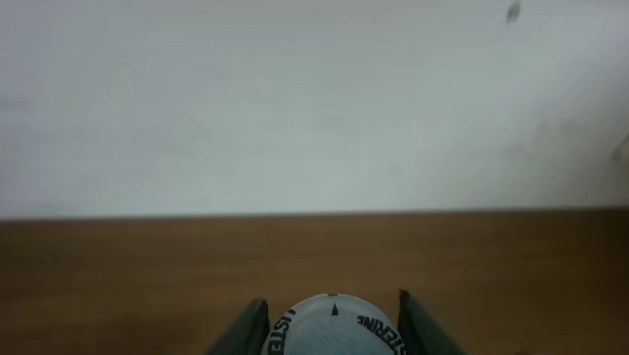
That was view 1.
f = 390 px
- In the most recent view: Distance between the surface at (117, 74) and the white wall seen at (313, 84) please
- 20.6 cm
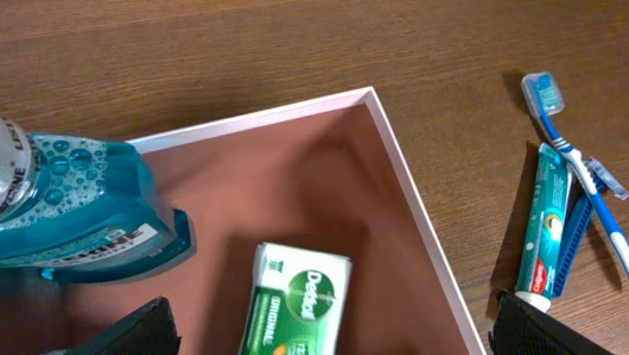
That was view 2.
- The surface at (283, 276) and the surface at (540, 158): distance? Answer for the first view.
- 46.4 cm
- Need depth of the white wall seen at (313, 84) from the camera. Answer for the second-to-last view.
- 45.7 cm
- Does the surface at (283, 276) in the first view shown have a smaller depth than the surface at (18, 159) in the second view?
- No
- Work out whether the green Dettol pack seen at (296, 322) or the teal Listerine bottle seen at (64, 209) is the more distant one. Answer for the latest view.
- The green Dettol pack
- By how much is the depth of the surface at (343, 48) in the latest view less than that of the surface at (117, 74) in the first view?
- 8.5 cm
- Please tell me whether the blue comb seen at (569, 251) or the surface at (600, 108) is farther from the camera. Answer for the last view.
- The surface at (600, 108)
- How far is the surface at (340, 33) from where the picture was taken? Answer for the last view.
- 32.9 cm
